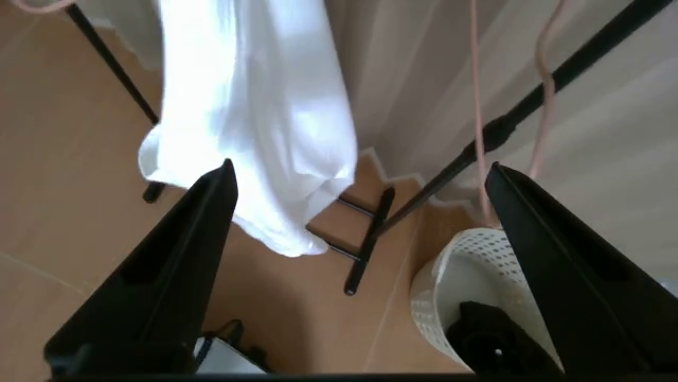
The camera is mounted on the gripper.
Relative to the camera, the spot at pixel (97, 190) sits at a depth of 119.1 cm.
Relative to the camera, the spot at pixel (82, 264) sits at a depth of 111.1 cm.
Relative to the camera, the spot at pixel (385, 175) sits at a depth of 133.1 cm.
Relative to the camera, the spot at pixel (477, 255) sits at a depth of 118.0 cm.
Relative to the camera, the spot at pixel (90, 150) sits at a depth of 123.1 cm.
